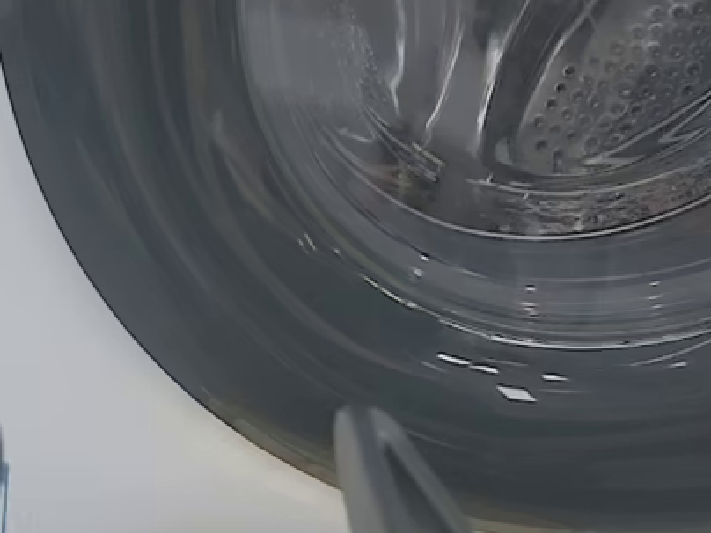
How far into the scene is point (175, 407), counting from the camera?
~16.6 inches.
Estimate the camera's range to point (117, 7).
~11.5 inches.
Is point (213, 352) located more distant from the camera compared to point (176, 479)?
Nope.
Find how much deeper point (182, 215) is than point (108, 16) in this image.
~1.9 inches.
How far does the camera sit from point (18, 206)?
~14.2 inches.
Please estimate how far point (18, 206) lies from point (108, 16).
~4.3 inches.
